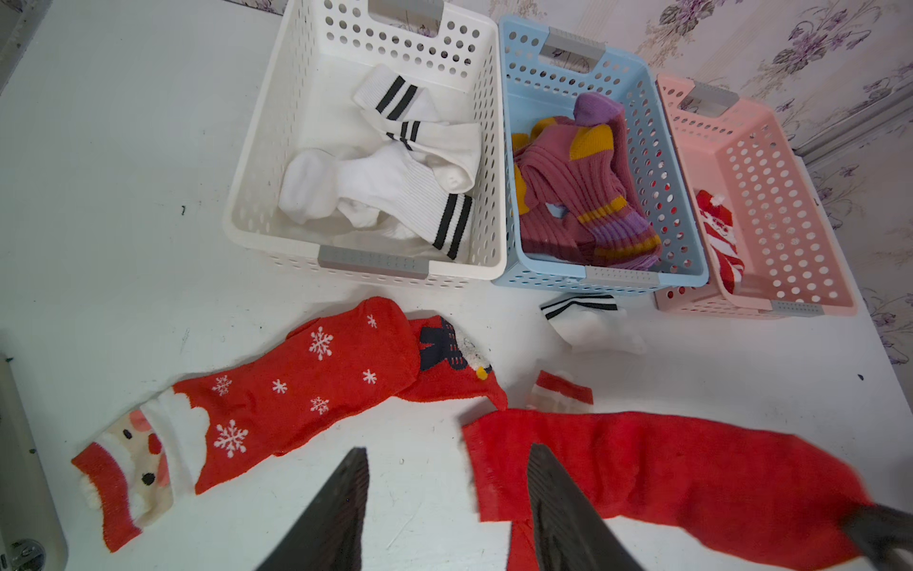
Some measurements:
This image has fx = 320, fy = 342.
Operator: Someone sees this photo directly on a screen. Which half, right or left, should they look at to find the red sock at column 752, row 490?
Robot: Right
Operator: Suppose a toy car drives from the red sock at column 752, row 490 straight to the photo's left side. Does it have to cross the middle of the photo?
Robot: Yes
